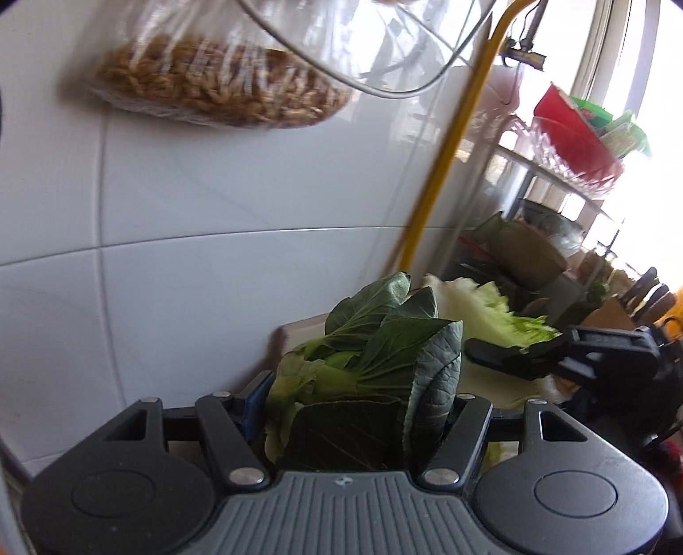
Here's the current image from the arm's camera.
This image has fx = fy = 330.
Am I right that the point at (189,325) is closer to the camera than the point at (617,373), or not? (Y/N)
N
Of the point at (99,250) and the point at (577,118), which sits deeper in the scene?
The point at (577,118)
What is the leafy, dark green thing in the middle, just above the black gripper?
It is a leafy green vegetable, similar to bok choy.
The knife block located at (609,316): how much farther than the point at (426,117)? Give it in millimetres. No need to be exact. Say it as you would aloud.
One hundred twenty-five millimetres
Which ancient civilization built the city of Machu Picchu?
Machu Picchu was built by the Inca civilization.
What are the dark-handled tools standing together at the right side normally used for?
They look like kitchen knives, which are normally used for cutting and chopping food.
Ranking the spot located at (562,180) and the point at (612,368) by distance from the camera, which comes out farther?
The spot located at (562,180)
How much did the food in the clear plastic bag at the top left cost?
The photo can't tell us what it cost, as no price can be seen.
